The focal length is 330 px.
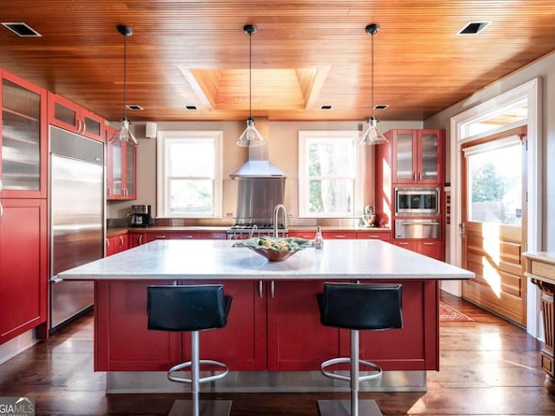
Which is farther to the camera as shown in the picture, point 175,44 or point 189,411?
point 175,44

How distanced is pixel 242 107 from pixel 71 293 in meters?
3.07

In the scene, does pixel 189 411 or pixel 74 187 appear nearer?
pixel 189 411

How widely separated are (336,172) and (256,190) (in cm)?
133

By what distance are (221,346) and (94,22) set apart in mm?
2507

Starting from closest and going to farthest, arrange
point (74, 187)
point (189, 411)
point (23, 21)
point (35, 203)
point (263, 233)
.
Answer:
point (189, 411) < point (23, 21) < point (35, 203) < point (74, 187) < point (263, 233)

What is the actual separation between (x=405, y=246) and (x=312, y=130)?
230cm

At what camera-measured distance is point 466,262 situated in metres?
4.33

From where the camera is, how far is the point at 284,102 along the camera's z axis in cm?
453

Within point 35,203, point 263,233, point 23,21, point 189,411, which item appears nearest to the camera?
point 189,411

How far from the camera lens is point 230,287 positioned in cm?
217

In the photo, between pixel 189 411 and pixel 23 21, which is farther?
pixel 23 21

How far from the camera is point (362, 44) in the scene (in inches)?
110

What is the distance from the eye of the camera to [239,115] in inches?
197

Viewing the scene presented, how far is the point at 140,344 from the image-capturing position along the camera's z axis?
2.14m

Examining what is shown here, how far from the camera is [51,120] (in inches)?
119

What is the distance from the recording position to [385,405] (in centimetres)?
211

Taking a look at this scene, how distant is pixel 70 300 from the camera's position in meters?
3.34

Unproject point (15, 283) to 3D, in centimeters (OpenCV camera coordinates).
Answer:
(-213, 61, 263)

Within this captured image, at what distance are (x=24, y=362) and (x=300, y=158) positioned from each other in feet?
13.7

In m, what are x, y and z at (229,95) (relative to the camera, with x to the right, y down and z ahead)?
(-0.65, -1.53, 4.48)

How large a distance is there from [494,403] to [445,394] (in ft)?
0.90

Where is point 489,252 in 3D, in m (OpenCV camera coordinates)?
(2.48, 0.53, 3.90)
